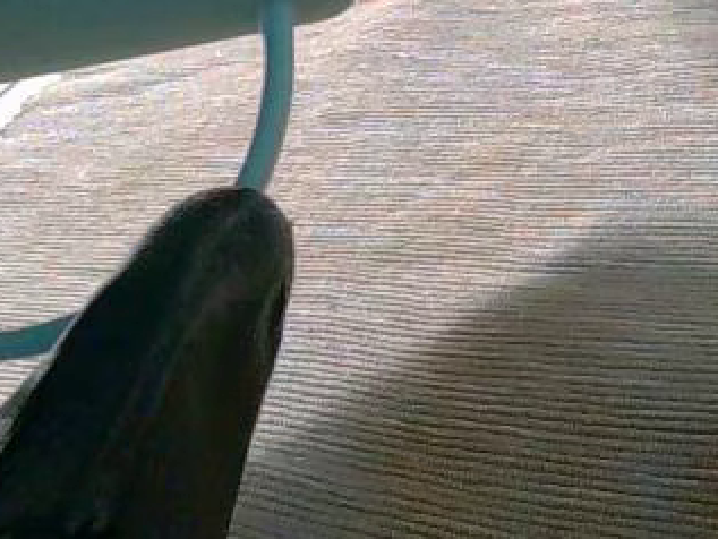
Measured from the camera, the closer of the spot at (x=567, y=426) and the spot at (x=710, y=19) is the spot at (x=567, y=426).
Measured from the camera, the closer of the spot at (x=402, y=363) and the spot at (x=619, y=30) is the spot at (x=402, y=363).
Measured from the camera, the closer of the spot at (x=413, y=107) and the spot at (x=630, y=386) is the spot at (x=630, y=386).
